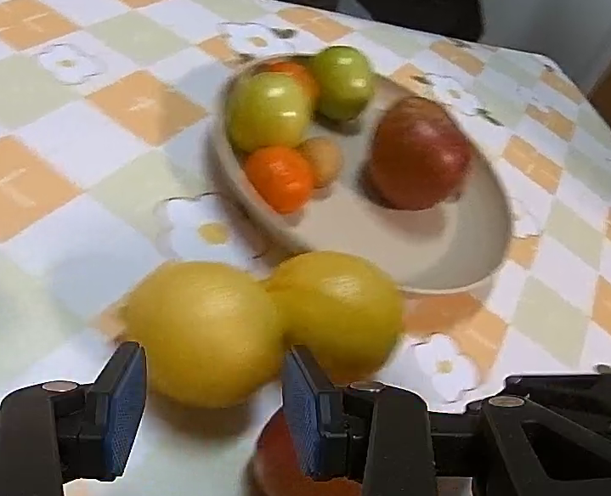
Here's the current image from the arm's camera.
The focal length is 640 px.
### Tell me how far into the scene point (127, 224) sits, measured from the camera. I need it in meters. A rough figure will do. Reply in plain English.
The distance between the lens and point (127, 224) is 0.30 meters.

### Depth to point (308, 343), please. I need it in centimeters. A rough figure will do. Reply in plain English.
Point (308, 343) is at a depth of 26 centimeters.

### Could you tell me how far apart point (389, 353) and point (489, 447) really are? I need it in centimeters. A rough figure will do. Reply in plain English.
From point (389, 353) to point (489, 447) it is 18 centimeters.

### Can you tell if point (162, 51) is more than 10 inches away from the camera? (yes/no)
yes

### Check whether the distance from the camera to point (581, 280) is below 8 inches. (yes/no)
no

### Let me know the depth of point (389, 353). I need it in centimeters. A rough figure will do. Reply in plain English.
In camera coordinates, point (389, 353) has a depth of 27 centimeters.

